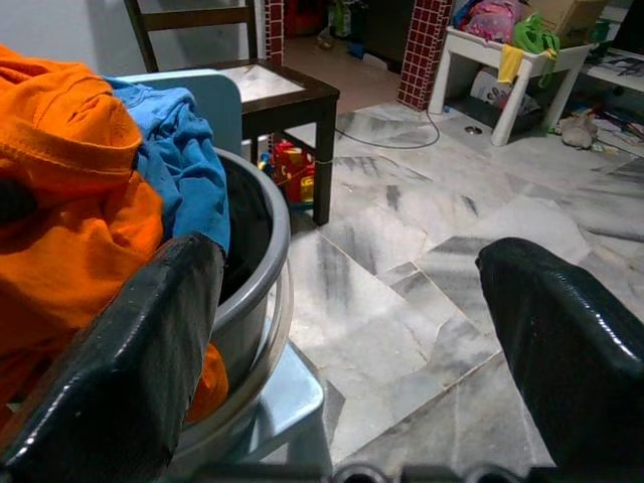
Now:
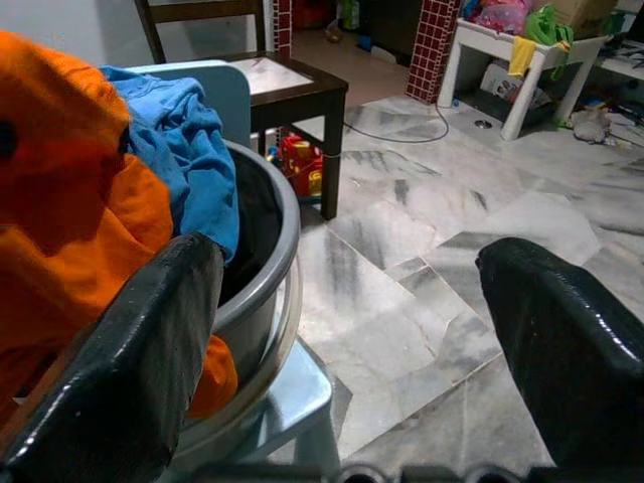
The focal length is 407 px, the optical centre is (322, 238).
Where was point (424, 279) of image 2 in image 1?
[415, 283]
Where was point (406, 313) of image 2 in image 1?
[397, 318]
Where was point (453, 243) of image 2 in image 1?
[444, 247]
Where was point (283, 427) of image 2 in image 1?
[274, 432]
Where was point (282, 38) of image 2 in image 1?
[274, 46]
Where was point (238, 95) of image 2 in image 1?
[229, 104]
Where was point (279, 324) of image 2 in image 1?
[270, 329]
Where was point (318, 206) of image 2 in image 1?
[310, 212]
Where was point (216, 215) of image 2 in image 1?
[208, 223]
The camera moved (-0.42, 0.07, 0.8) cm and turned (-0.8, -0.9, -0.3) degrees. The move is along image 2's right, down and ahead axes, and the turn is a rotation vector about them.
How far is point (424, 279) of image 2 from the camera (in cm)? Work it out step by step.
Match in image 1: (415, 283)
Lens distortion: small
Corrected for the turn = (415, 283) rotated by (0.8, 0.9, 0.3) degrees = (421, 278)
Disparity in x = 421 − 424 = -3 px, too small to triangulate
Depth ≈ 112.2 cm
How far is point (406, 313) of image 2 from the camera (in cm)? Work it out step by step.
Match in image 1: (397, 318)
Lens distortion: small
Corrected for the turn = (397, 318) rotated by (0.8, 0.9, 0.3) degrees = (403, 313)
Disparity in x = 403 − 406 = -3 px, too small to triangulate
Depth ≈ 103.0 cm
